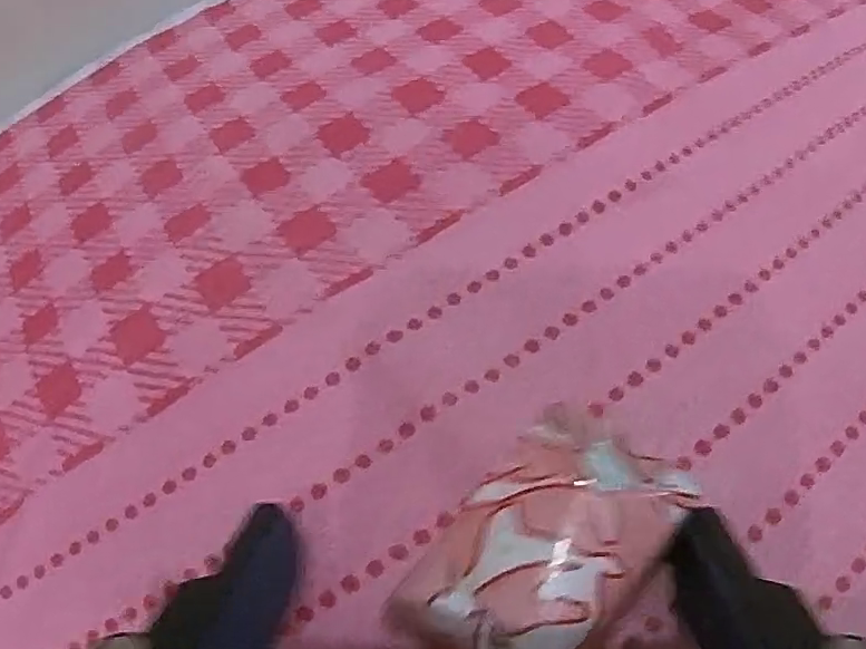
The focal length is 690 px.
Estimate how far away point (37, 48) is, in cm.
20.5
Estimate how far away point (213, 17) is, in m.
0.21
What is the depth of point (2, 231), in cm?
17.0
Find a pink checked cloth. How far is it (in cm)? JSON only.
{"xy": [731, 151], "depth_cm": 15.7}
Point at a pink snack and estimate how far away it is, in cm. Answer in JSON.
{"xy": [551, 548], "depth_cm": 9.0}
